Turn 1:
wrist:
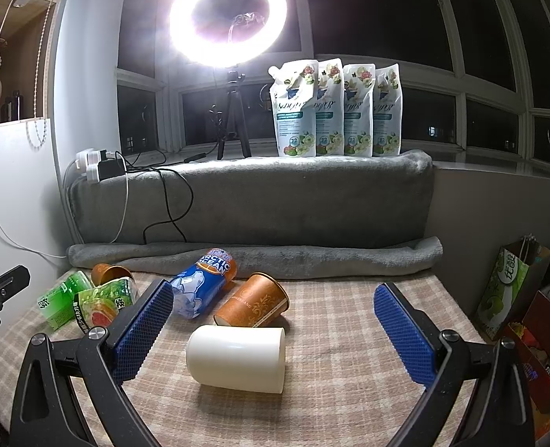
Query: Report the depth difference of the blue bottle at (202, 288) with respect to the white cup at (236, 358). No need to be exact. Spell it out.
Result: thirteen centimetres
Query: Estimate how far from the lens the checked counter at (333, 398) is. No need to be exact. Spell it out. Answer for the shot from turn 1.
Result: twenty centimetres
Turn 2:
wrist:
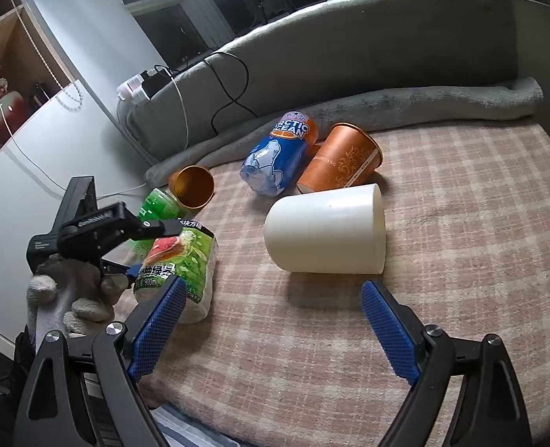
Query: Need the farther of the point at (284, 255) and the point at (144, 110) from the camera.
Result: the point at (144, 110)
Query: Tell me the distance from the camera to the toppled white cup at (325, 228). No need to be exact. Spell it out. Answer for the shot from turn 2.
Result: eighteen centimetres
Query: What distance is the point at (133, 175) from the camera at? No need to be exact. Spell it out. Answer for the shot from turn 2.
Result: fifty-eight centimetres
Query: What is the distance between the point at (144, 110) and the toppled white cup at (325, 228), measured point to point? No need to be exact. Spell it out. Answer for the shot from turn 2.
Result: fifty-one centimetres
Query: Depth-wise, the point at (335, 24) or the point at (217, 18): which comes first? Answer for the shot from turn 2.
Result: the point at (335, 24)
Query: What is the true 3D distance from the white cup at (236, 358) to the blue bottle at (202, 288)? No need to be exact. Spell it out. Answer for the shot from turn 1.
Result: fifteen centimetres
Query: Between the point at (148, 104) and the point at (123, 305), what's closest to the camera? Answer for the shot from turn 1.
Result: the point at (123, 305)
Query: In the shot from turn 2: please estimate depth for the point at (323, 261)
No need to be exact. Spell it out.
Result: nineteen centimetres
